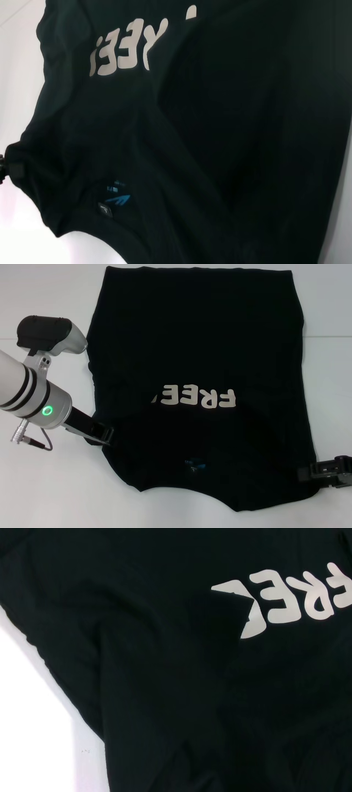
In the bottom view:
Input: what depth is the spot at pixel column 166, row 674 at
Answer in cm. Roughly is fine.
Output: roughly 23 centimeters
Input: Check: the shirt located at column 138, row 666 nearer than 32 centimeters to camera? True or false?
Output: true
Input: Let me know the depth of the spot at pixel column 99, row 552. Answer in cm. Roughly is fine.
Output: roughly 26 centimeters
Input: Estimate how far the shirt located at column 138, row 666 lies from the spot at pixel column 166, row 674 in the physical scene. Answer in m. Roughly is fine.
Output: roughly 0.02 meters
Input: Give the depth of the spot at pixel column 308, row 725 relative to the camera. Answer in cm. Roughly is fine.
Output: roughly 25 centimeters
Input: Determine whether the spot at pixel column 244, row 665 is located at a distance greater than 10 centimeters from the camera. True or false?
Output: true
